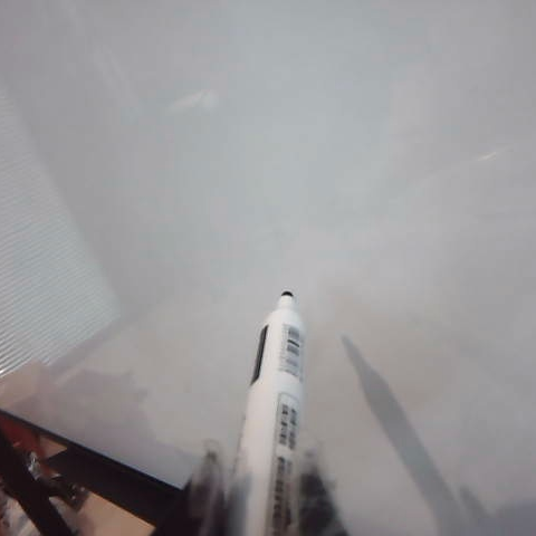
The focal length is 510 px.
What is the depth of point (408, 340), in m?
0.210
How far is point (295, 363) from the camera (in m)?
0.143
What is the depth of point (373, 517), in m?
0.294
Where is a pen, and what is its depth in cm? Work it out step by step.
Pixel: (276, 413)
Edges: (246, 411), (299, 416)
Span in pixels = √((299 − 246)² + (416 − 411)²) = 53 px
True span ≈ 1.3 cm
Depth = focal length × true span / span in pixels = 510 × 1.3 / 53 = 12.5 cm
